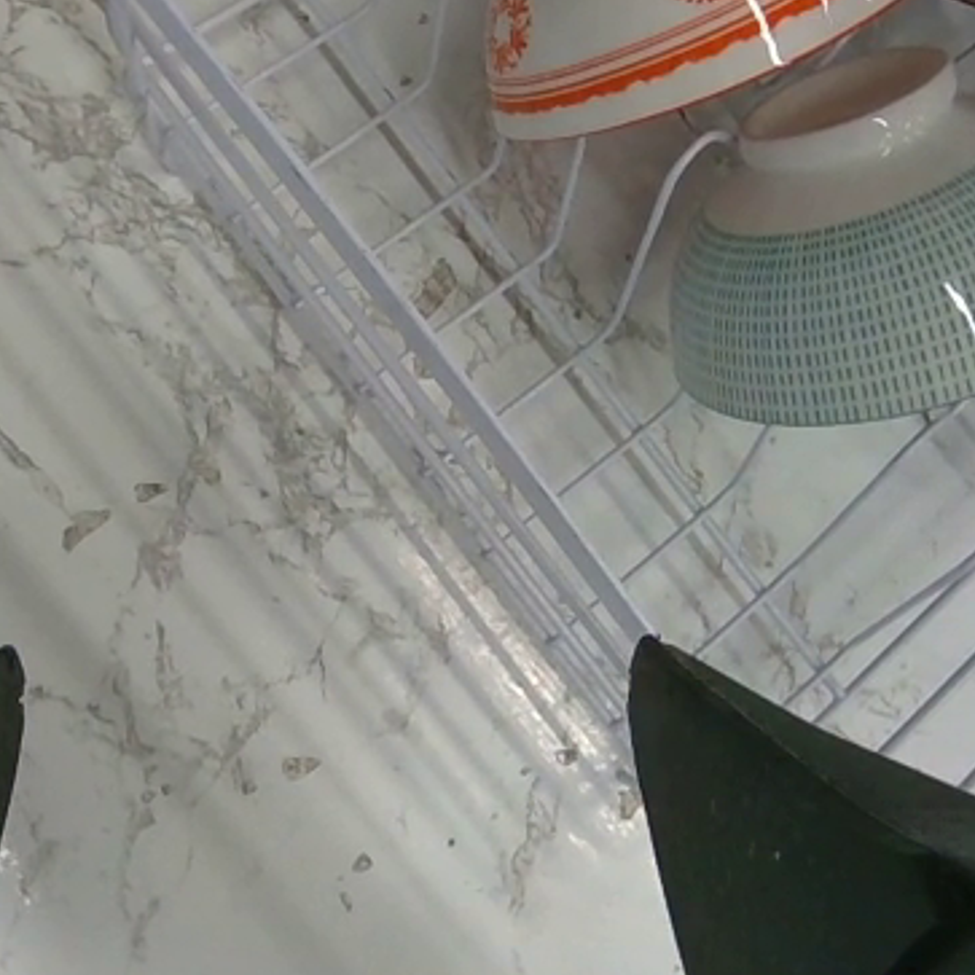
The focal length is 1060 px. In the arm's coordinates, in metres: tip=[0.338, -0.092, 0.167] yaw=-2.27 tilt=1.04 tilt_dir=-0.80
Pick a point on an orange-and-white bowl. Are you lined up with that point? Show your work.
Orange-and-white bowl: pixel (670, 4)
Where the gripper would land, going straight down: (238, 686)
Error right in the image: about 0.084 m
Error up in the image: about 0.145 m
Image right, in the arm's axes = (cos(yaw), sin(yaw)) = (cos(-2.27), sin(-2.27)) = (-0.644, -0.765)
Image up, in the arm's axes = (-sin(yaw), cos(yaw)) = (0.765, -0.644)
Move = error right * image right + error up * image up = 0.084 * (-0.644, -0.765) + 0.145 * (0.765, -0.644) = (0.057, -0.158) m
Target = tip + move = (0.338, -0.092) + (0.057, -0.158) = (0.395, -0.250) m
Distance to move = sqrt(0.057^2 + (-0.158)^2) = 0.168 m
Lined up (within 0.02 m)? 0.168 >= 0.02, so no
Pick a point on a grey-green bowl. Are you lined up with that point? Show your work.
Grey-green bowl: pixel (898, 256)
Where the gripper would land, going straight down: (238, 686)
Error right in the image: about 0.136 m
Error up in the image: about 0.093 m
Image right, in the arm's axes = (cos(yaw), sin(yaw)) = (cos(-2.27), sin(-2.27)) = (-0.644, -0.765)
Image up, in the arm's axes = (-sin(yaw), cos(yaw)) = (0.765, -0.644)
Move = error right * image right + error up * image up = 0.136 * (-0.644, -0.765) + 0.093 * (0.765, -0.644) = (-0.016, -0.164) m
Target = tip + move = (0.338, -0.092) + (-0.016, -0.164) = (0.322, -0.256) m
Distance to move = sqrt((-0.016)^2 + (-0.164)^2) = 0.165 m
Lined up (within 0.02 m)? 0.165 >= 0.02, so no
